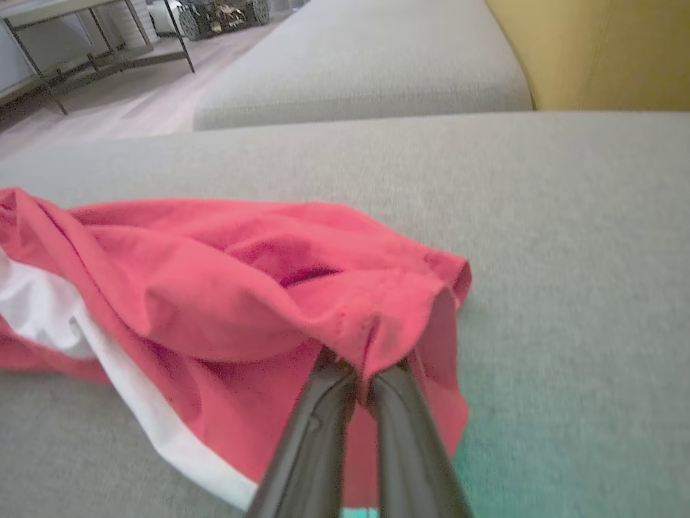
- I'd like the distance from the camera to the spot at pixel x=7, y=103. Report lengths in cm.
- 222.8cm or so.
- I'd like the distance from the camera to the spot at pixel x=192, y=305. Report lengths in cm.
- 12.9cm or so.
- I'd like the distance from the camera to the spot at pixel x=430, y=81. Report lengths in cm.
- 53.0cm or so.
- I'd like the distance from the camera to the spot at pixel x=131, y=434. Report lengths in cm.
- 15.4cm or so.
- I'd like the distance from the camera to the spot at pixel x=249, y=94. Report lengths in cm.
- 59.4cm or so.
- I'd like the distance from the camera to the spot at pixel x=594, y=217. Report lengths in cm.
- 20.4cm or so.
